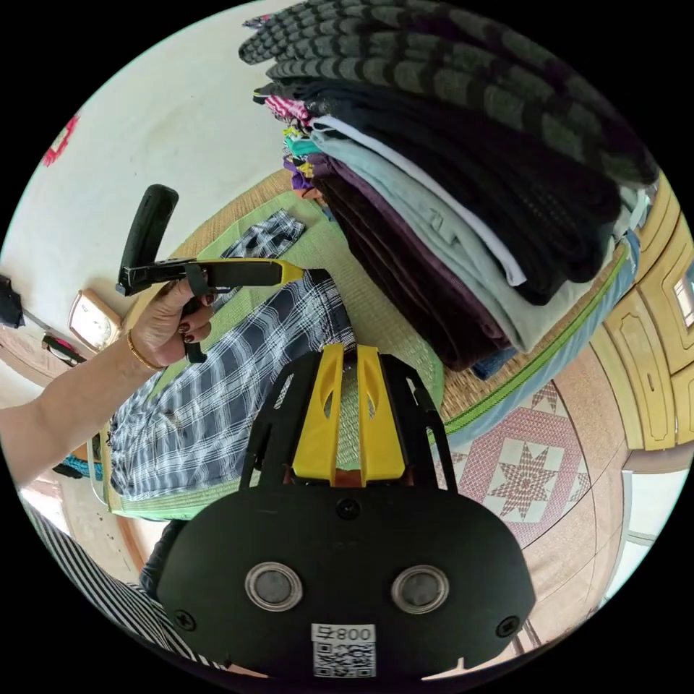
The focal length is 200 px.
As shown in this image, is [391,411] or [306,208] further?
[306,208]

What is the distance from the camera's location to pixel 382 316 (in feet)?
0.685

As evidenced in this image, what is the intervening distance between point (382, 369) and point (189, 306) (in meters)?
0.196

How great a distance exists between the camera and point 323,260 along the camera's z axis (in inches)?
10.43

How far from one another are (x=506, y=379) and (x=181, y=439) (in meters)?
0.435

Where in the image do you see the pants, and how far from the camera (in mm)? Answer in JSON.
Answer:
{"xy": [217, 390], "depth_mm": 246}

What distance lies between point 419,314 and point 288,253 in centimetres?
24.3

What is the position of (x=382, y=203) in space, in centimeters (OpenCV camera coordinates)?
(3.0, -14.0, 15.9)

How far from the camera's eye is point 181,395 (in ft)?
0.884

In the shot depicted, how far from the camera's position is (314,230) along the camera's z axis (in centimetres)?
29.7

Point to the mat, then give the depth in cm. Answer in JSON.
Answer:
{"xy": [376, 318], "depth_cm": 21.0}

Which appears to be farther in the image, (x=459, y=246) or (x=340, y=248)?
(x=340, y=248)

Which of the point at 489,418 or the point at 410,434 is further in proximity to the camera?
the point at 489,418

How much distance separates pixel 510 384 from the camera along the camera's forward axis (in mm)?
149

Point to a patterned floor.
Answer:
[528, 477]

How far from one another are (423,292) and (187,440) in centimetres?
36.6

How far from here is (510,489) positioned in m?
0.404

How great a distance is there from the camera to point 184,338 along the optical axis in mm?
167

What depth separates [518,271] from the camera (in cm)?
7.8

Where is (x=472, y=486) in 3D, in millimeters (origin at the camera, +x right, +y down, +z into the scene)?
(352, 387, 445)
